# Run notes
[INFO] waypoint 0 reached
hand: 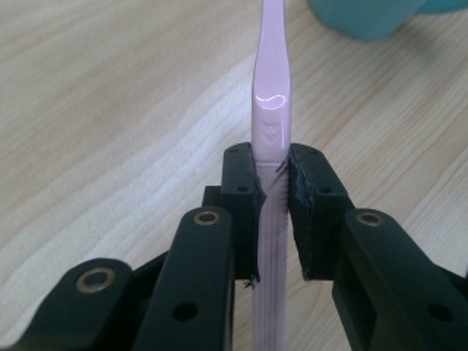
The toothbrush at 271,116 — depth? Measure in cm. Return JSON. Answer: {"answer_cm": 9}
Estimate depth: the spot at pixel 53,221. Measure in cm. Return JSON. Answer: {"answer_cm": 17}
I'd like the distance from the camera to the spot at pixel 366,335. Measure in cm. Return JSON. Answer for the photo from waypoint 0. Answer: {"answer_cm": 7}
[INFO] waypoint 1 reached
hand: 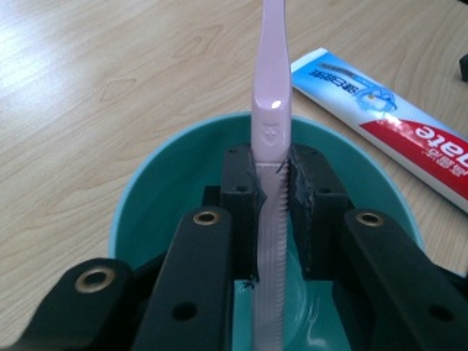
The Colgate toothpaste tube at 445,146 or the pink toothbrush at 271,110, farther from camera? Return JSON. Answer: {"answer": "Colgate toothpaste tube"}
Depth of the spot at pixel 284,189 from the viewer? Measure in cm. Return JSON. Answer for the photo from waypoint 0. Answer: {"answer_cm": 10}
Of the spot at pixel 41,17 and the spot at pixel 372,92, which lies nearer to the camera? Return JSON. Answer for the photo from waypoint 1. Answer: {"answer": "spot at pixel 372,92"}
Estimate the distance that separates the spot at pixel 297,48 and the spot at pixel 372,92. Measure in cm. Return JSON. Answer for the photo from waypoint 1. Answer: {"answer_cm": 9}
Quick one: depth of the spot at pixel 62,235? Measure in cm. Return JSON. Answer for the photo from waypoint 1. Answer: {"answer_cm": 19}
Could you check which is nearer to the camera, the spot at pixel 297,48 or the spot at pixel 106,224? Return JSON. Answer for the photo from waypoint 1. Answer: {"answer": "spot at pixel 106,224"}
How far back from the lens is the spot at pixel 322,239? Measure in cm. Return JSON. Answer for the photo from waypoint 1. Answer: {"answer_cm": 8}
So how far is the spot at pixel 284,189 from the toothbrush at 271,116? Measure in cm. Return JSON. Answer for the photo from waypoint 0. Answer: {"answer_cm": 2}
